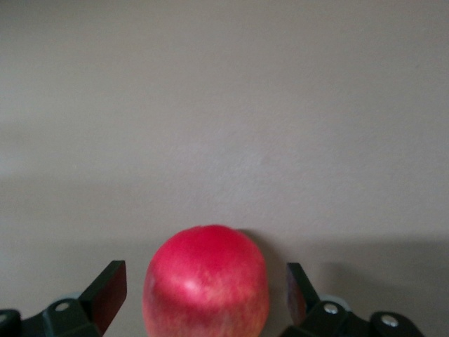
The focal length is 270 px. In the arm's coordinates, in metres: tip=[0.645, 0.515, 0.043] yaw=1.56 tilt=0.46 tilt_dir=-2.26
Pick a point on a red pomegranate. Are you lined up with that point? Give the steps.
Red pomegranate: at (206, 284)
Spot straight below the gripper: (208, 268)
Error right in the image ≈ 0.011 m
Error up in the image ≈ -0.003 m
Image right, in the arm's axes = (cos(yaw), sin(yaw)) = (cos(1.56), sin(1.56)) = (0.011, 1.000)
Image up, in the arm's axes = (-sin(yaw), cos(yaw)) = (-1.000, 0.011)
Move = error right · image right + error up · image up = 0.011 · (0.011, 1.000) + (-0.003) · (-1.000, 0.011) = (0.003, 0.011) m
Target = tip + move = (0.645, 0.515) + (0.003, 0.011) = (0.648, 0.526) m
Length of the move = √(0.003² + 0.011²) = 0.011 m
Lined up (within 0.02 m)? 0.011 < 0.02, so yes
